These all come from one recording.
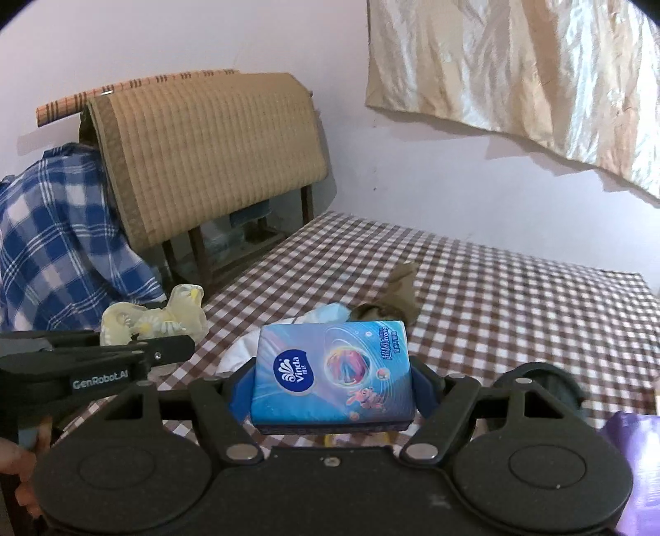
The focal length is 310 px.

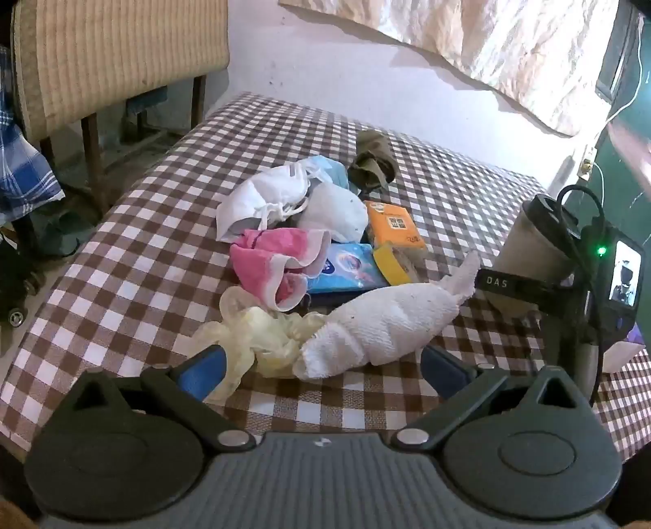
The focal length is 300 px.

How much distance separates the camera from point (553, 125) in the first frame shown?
Approx. 26.4in
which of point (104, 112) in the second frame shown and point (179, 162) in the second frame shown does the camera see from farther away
Point (104, 112) in the second frame shown
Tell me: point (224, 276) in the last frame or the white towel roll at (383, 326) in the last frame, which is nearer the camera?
The white towel roll at (383, 326) in the last frame
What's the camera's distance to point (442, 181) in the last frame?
Approx. 17.0in
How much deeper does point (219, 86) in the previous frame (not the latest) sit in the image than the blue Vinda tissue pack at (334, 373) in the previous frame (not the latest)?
Approx. 24.5in
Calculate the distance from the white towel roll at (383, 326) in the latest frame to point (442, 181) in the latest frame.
Approx. 13.6in
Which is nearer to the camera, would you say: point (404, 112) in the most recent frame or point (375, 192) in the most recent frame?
Point (375, 192) in the most recent frame
